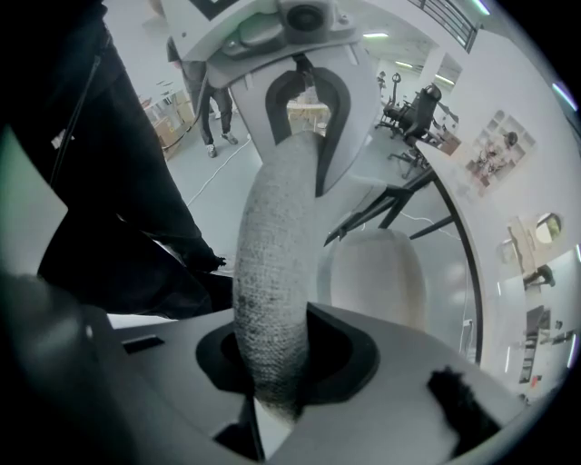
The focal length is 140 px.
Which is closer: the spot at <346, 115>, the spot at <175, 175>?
the spot at <346, 115>
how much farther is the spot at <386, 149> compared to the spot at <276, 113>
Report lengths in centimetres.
147.9 cm
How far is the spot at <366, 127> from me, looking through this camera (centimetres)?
7.3 cm
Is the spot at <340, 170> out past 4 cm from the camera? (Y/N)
Y
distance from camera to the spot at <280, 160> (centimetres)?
8.2 cm
